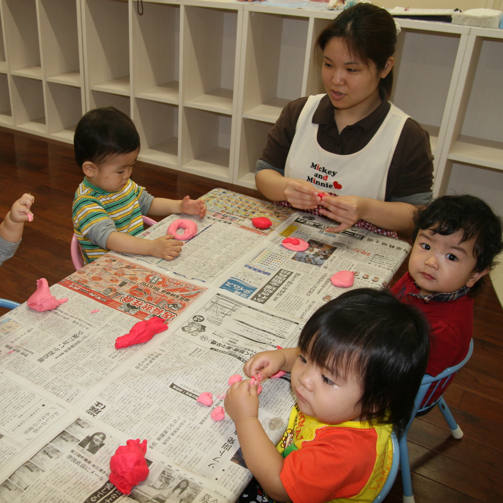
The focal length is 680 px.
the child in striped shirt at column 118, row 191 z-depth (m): 1.86
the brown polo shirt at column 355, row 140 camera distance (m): 1.79
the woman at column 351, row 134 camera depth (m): 1.79
